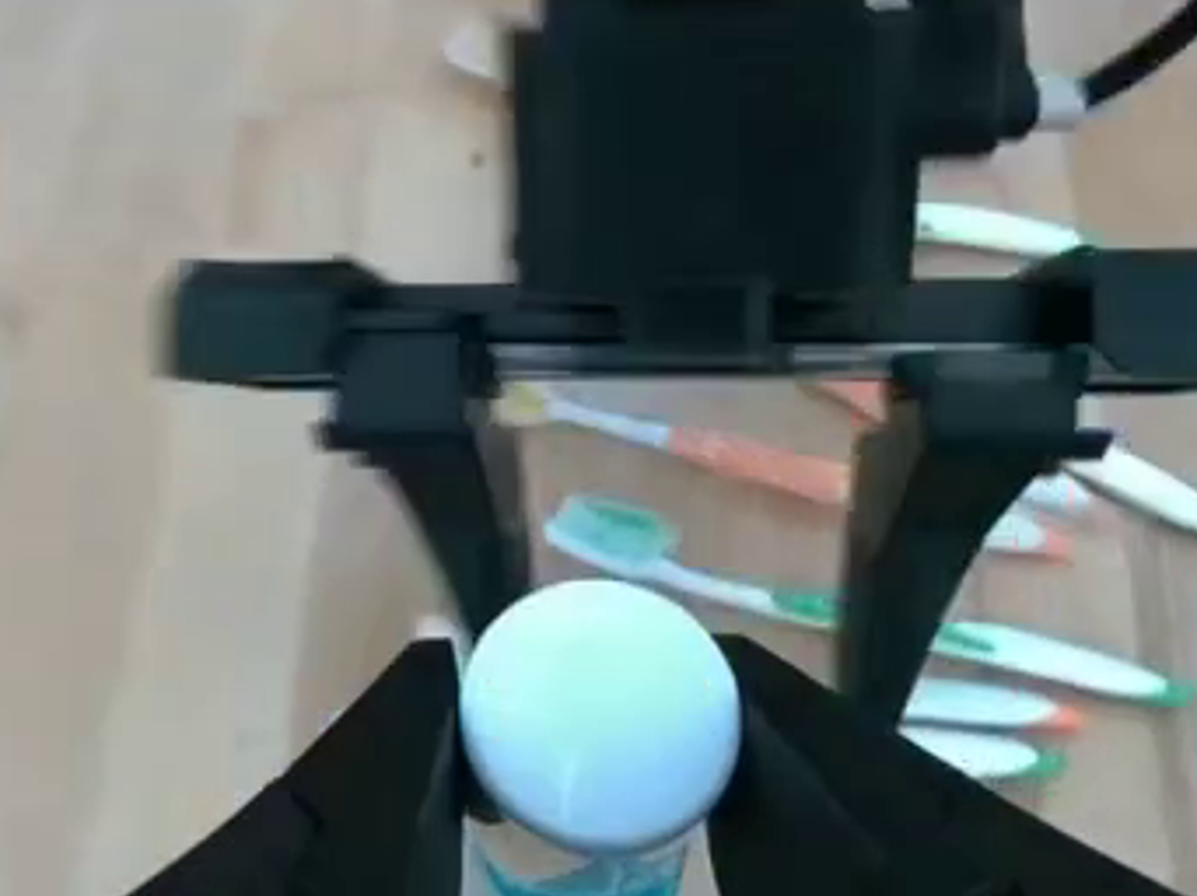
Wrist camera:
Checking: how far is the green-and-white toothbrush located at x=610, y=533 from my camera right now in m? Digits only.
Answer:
0.309
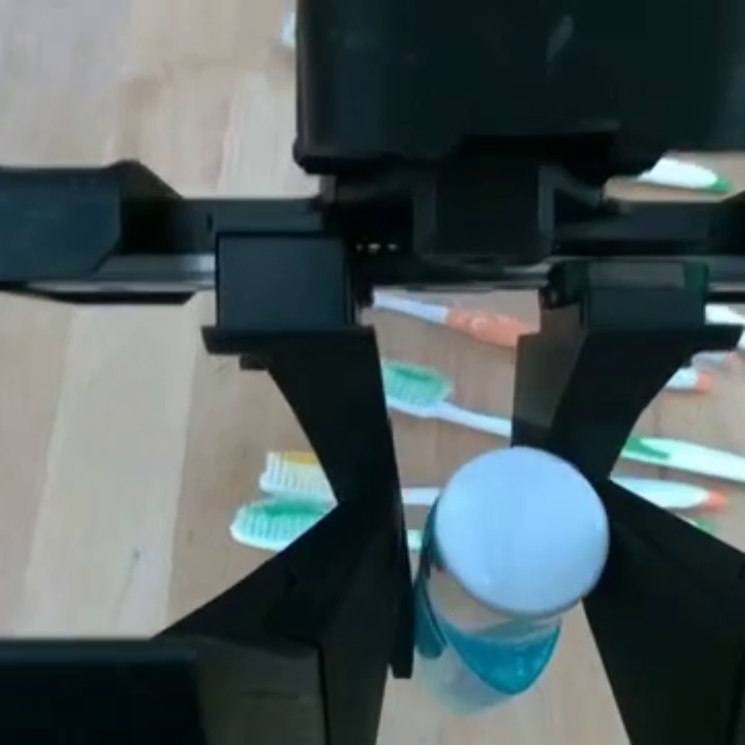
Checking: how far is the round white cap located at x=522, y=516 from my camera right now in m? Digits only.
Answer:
0.087
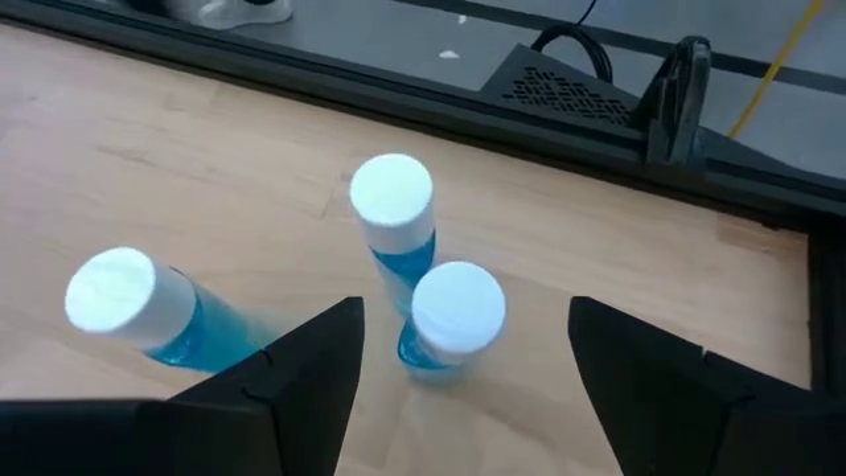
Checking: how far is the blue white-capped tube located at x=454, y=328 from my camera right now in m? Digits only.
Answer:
0.098
